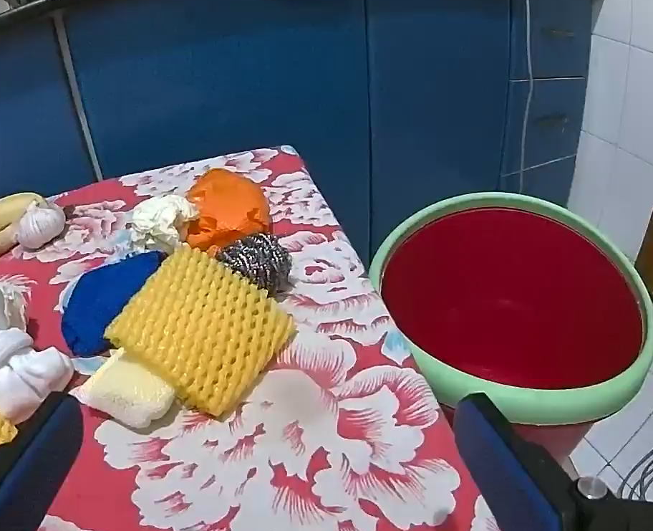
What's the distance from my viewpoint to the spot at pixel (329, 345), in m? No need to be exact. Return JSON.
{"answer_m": 0.26}

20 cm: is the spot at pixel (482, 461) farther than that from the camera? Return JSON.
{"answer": false}

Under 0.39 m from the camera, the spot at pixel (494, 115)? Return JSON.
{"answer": false}

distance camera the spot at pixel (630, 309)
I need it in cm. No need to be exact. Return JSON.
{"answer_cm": 31}

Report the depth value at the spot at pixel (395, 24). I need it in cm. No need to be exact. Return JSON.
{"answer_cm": 67}

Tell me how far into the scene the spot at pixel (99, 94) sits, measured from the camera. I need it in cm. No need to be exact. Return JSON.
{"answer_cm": 52}

